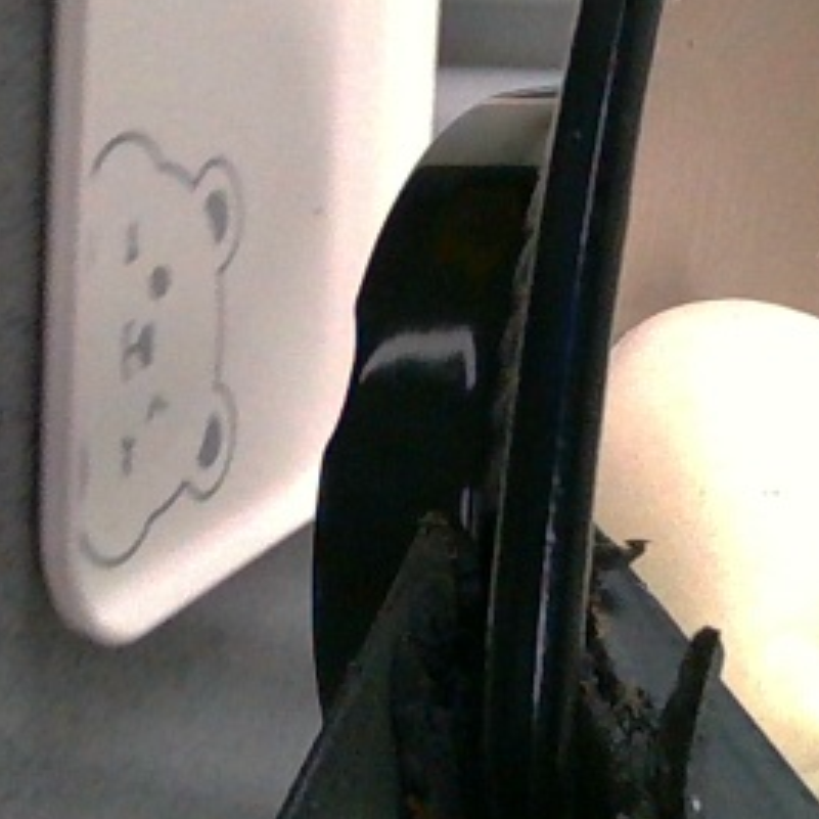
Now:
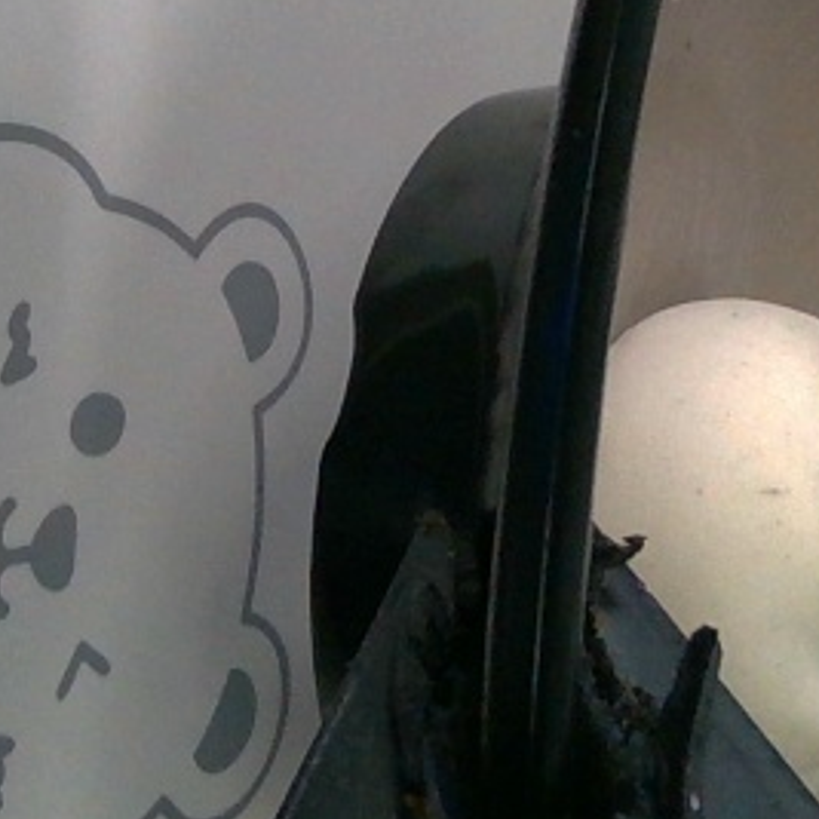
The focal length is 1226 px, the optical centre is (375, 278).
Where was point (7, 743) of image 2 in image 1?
[134, 438]
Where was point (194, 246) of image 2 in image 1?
[198, 184]
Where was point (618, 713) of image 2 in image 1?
on the gripper
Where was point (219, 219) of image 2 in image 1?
[208, 168]
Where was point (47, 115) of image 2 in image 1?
[146, 125]
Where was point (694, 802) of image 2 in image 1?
on the gripper
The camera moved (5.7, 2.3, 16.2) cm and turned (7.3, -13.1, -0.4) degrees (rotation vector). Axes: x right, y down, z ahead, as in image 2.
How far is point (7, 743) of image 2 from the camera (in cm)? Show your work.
Same point in image 1: (134, 438)
Lens distortion: small
With the camera's turn undone = (134, 438) rotated by (-7.3, 13.1, 0.4) degrees = (414, 596)
Disparity in x = 414 − 7 = 407 px
Pixels from centre = 414 − 375 = 39 px
Depth = (focal length × move right − pixels from centre × move ahead) ÷ disparity = (1226 × 5.7 − 39 × 16.2) ÷ 407 = (6988.2 − 631.8) ÷ 407 = 6356.4 ÷ 407 = 15.6 cm
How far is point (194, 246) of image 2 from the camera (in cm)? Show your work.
Same point in image 1: (198, 184)
Lens distortion: small
With the camera's turn undone = (198, 184) rotated by (-7.3, 13.1, 0.4) degrees = (480, 341)
Disparity in x = 480 − 194 = 286 px
Pixels from centre = 480 − 375 = 105 px
Depth = (focal length × move right − pixels from centre × move ahead) ÷ disparity = (1226 × 5.7 − 105 × 16.2) ÷ 286 = (6988.2 − 1701) ÷ 286 = 5287.2 ÷ 286 = 18.5 cm
